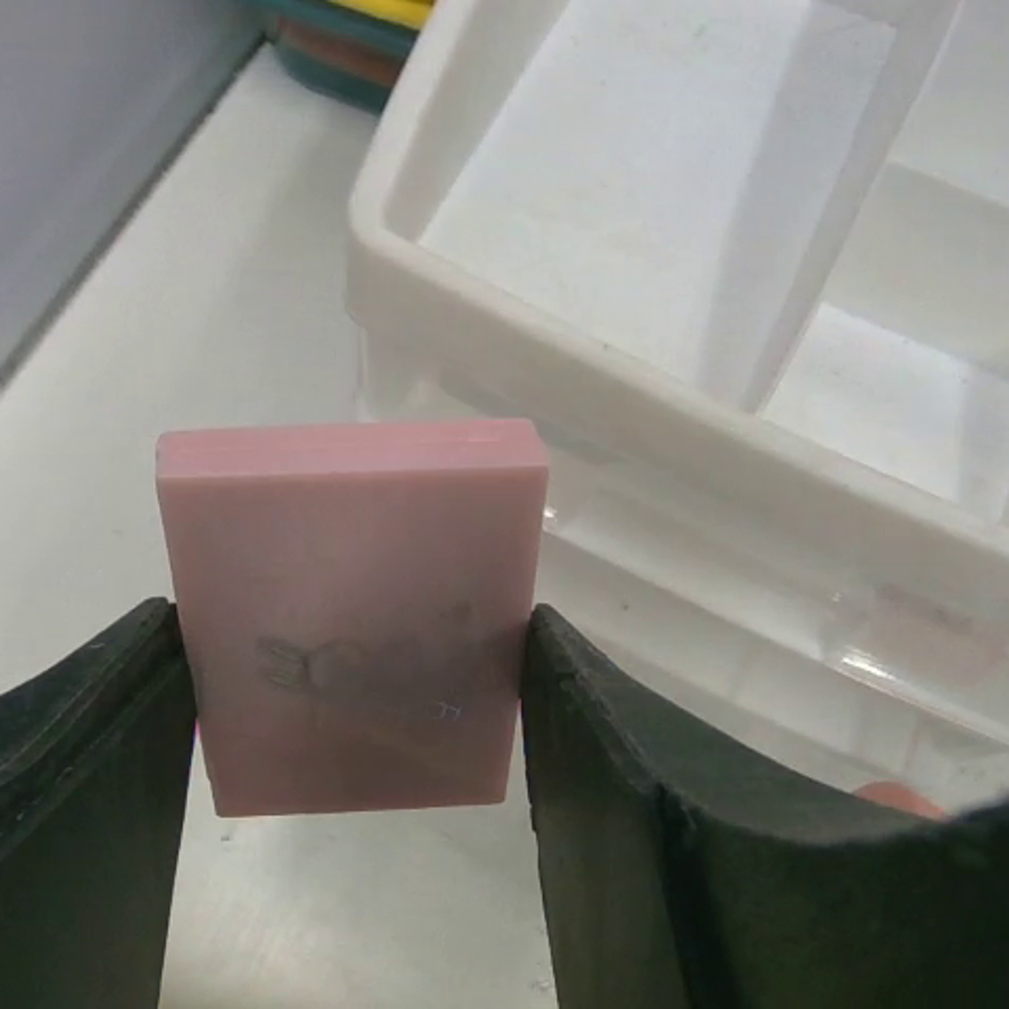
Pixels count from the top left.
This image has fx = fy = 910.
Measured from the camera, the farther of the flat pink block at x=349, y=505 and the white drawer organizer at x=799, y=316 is the white drawer organizer.
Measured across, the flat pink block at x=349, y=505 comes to 49 mm.
